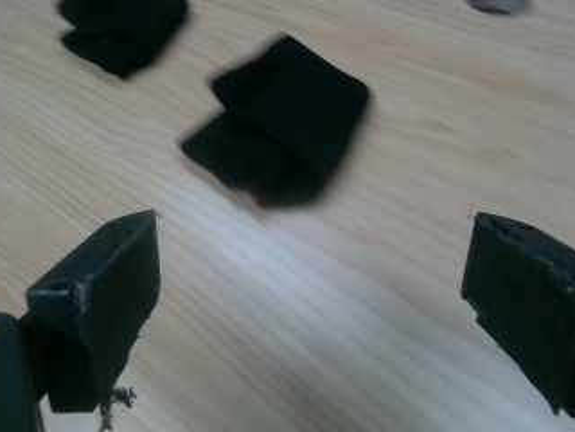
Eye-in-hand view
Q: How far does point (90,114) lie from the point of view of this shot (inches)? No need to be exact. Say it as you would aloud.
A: Ten inches.
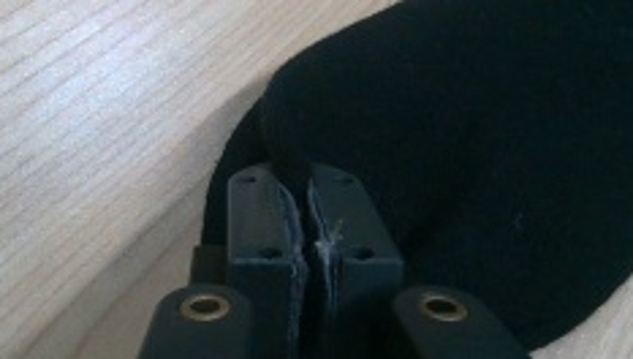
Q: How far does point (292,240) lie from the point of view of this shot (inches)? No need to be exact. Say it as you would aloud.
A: Three inches.
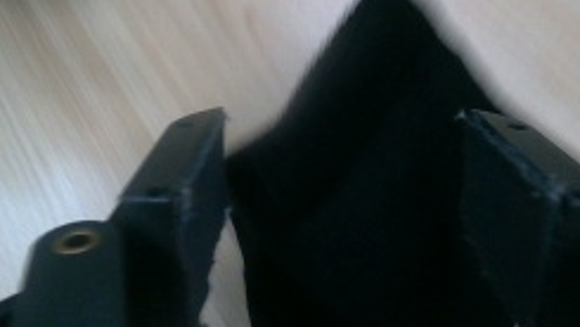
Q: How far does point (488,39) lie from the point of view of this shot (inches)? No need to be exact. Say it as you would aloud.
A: Six inches.
